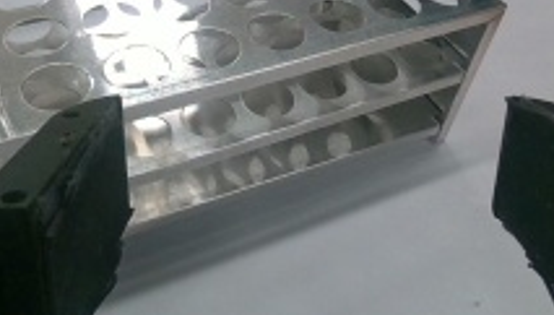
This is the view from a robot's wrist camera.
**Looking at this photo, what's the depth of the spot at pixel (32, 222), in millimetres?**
65 mm

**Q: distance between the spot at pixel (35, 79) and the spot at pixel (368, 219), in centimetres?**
13.4 cm

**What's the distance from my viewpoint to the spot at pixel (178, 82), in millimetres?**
161 mm

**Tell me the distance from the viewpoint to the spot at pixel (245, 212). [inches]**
8.8 in

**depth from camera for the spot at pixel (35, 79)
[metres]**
0.156 m

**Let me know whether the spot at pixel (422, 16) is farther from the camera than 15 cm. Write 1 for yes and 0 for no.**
1

